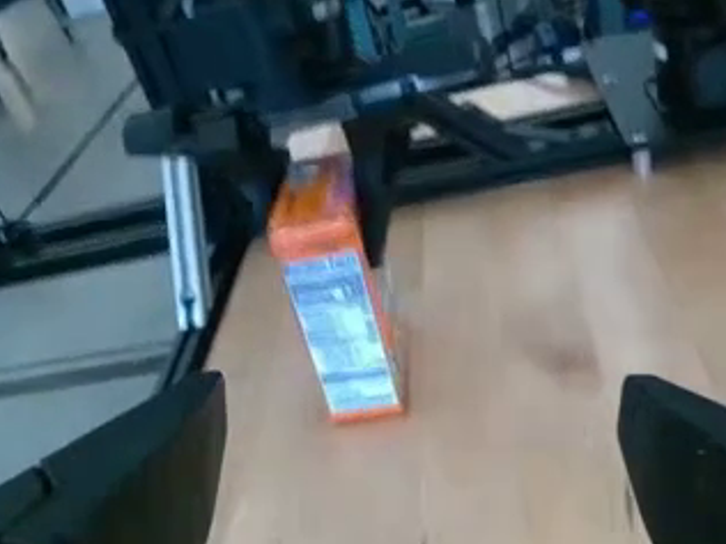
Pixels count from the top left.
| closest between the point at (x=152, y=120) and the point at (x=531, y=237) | the point at (x=152, y=120) |
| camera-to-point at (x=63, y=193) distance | 10 feet |
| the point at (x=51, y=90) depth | 15 feet |
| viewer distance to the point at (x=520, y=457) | 1 foot |
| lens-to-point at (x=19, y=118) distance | 14 feet |
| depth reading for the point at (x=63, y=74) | 16 feet |
